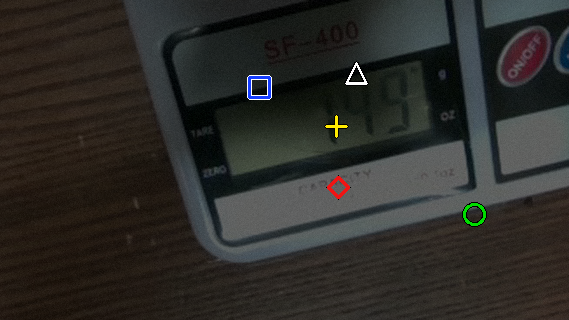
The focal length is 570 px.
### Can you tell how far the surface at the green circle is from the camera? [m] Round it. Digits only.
0.16

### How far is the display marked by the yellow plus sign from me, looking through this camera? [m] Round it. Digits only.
0.14

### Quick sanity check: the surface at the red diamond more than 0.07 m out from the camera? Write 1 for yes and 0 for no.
1

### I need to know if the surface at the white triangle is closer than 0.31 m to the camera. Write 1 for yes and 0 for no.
1

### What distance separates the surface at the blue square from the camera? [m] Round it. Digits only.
0.14

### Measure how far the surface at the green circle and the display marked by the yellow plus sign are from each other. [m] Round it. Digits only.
0.05

